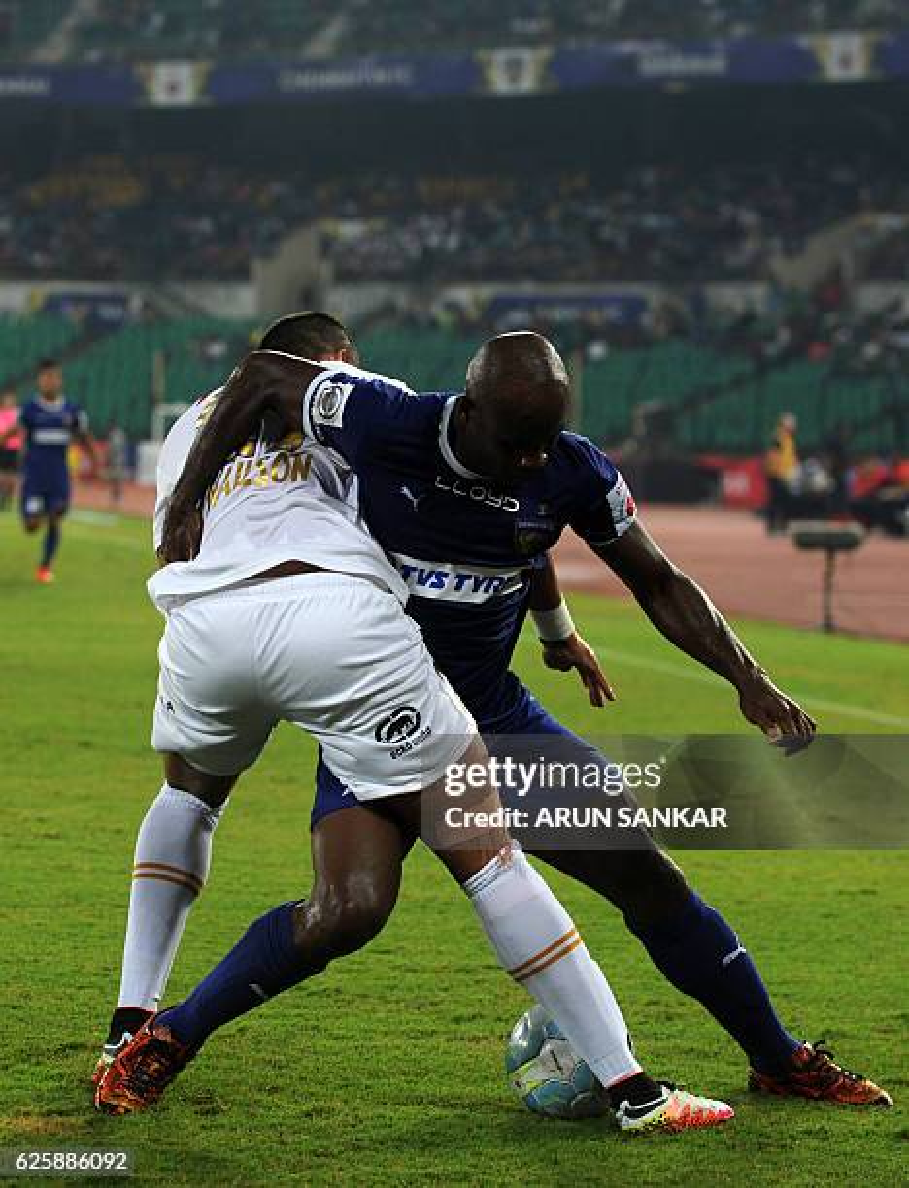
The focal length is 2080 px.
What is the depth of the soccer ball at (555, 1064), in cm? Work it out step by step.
Edges: (521, 1016), (600, 1115)
Physical size ≈ 29.2 cm
Size in pixels = √((600 − 521)² + (1115 − 1016)²) = 127 px
Distance = focal length × physical size / size in pixels = 2080 × 29.2 / 127 = 478.2 cm
